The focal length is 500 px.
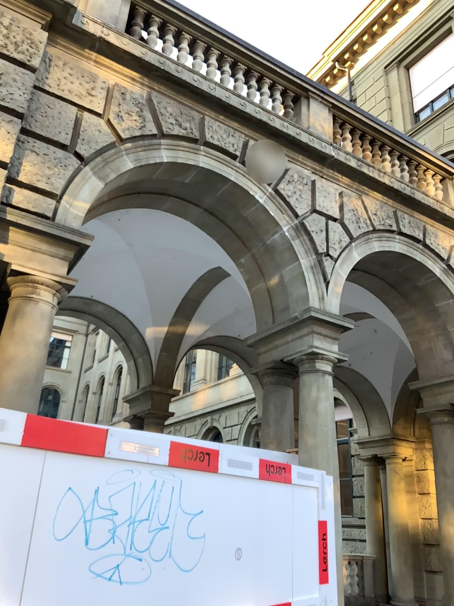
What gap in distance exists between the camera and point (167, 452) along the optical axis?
3.08 metres

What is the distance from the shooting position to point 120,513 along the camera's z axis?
8.93ft

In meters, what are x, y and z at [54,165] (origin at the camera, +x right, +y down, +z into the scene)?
(-1.46, -1.11, 4.29)

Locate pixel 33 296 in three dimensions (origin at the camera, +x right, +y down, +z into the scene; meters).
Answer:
(-1.52, -0.01, 3.95)

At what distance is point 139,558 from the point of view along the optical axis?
2766 millimetres

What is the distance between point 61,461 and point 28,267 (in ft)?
6.34

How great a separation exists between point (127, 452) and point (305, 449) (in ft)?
8.58

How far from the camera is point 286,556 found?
3920 mm

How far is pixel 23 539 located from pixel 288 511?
7.74 ft

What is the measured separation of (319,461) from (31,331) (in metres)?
2.97

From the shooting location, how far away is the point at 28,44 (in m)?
4.33

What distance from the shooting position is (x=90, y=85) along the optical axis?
4.82 m

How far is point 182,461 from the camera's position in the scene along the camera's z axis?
3.21 m

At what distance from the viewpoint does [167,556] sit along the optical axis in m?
2.95

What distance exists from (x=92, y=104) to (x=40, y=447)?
347cm

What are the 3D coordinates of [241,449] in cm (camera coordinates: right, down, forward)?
(11, 116, 380)

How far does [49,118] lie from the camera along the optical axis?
438cm
